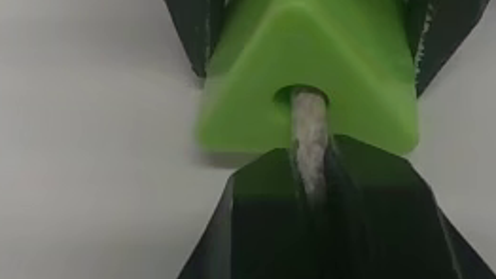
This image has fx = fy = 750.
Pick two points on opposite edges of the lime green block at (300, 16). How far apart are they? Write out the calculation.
True span ≈ 2.6 cm
Edge pixels: (227, 16), (401, 18)
Span in pixels = √((401 - 227)² + (18 - 16)²) = 174 px
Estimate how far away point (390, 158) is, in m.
0.09
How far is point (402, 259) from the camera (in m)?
0.07
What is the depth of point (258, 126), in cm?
10.9
